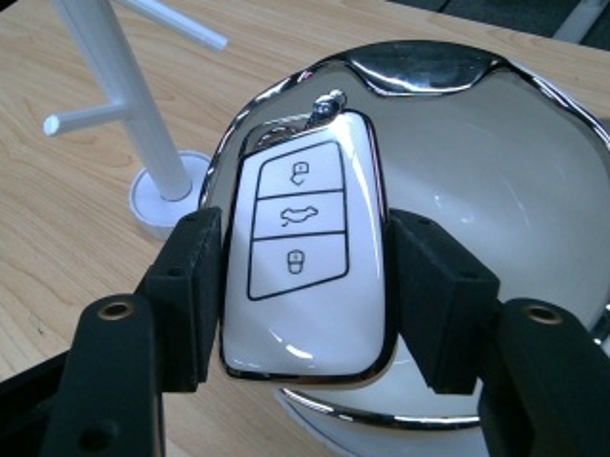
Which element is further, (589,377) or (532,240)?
(532,240)

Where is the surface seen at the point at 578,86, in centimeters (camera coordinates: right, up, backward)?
(17.5, 9.1, -28.0)

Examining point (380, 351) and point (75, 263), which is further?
point (75, 263)

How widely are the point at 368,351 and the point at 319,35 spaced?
1.011ft

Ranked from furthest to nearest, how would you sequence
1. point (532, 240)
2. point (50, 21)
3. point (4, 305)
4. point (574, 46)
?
point (50, 21), point (574, 46), point (4, 305), point (532, 240)

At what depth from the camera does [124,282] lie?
22.9cm

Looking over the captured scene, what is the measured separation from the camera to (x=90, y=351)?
0.058m

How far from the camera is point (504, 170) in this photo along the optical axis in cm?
15.4

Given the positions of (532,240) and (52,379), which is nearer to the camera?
(52,379)

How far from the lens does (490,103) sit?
0.459 ft

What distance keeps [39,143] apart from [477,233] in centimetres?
30.5

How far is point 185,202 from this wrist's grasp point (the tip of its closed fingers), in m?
0.146

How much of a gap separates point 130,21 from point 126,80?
255 mm

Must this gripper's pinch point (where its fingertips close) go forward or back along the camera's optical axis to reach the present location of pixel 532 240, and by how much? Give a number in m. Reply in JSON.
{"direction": "forward", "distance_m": 0.038}

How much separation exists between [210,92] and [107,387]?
29.0 centimetres

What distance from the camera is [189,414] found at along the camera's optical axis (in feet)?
0.623

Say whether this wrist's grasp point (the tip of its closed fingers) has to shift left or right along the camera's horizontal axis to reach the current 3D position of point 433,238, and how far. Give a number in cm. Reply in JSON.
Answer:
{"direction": "right", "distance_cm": 2.8}

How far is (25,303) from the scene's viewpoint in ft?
0.742

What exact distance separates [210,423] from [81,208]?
163mm

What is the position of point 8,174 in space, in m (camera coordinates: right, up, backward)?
(-0.216, 0.040, -0.283)

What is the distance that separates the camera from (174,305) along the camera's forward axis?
7.3cm

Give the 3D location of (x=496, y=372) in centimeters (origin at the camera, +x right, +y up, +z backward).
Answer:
(3.2, -2.4, -7.2)

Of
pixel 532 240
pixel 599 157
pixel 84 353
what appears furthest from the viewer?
pixel 532 240

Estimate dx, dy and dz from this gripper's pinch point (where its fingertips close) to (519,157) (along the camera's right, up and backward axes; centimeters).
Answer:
(7.4, 3.1, -3.5)

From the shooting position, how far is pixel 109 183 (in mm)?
269

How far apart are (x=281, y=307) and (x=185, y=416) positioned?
0.133 m

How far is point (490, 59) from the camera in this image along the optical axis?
0.407ft
